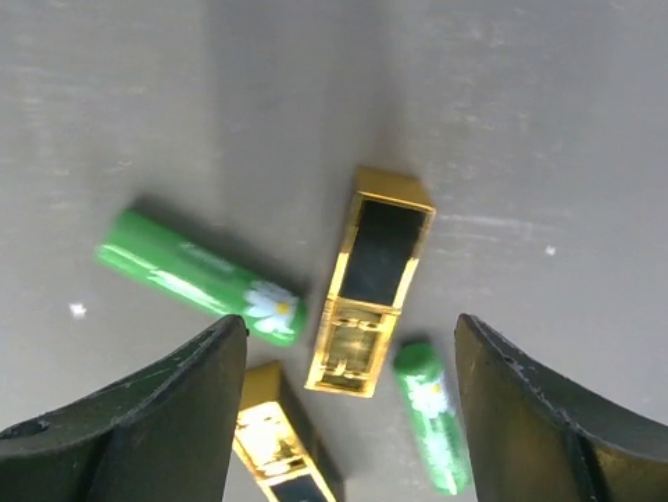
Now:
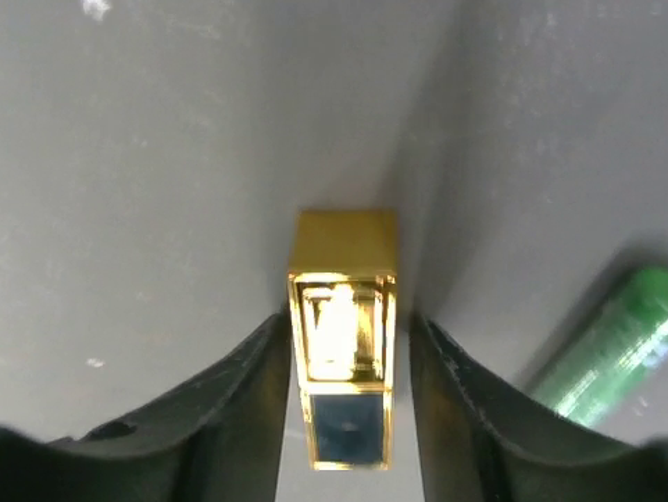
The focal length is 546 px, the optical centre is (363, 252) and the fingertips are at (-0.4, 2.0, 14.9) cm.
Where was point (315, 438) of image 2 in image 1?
out of view
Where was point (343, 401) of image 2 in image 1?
[289, 485]
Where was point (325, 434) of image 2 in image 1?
out of view
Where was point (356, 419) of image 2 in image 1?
[303, 495]
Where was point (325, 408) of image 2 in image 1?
[282, 494]
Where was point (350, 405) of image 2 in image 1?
[295, 487]
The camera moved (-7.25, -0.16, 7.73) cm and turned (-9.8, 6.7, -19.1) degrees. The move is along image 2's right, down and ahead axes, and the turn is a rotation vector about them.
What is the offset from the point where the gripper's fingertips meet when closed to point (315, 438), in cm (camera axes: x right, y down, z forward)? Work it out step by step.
In image 1: out of view, so can't triangulate
Depth by eye: about 14.6 cm
Right of the camera = (x - centre x) * depth / focal length = (315 - 363) * 14.6 / 546 = -1.3 cm
Down from the camera = (y - centre y) * depth / focal length = (438 - 252) * 14.6 / 546 = 5.0 cm
Offset = (right, down, depth) - fingertips = (-1.3, 5.0, 14.6) - (-0.4, 2.0, 14.9) = (-0.9, 3.0, -0.3) cm
Between the fingers? maybe
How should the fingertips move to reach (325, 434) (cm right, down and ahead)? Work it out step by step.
In image 1: out of view, so can't triangulate
Depth by eye: about 14.4 cm
Right of the camera = (x - centre x) * depth / focal length = (325 - 363) * 14.4 / 546 = -1.0 cm
Down from the camera = (y - centre y) * depth / focal length = (434 - 252) * 14.4 / 546 = 4.8 cm
Offset = (right, down, depth) - fingertips = (-1.0, 4.8, 14.4) - (-0.4, 2.0, 14.9) = (-0.6, 2.8, -0.5) cm
Between the fingers? maybe
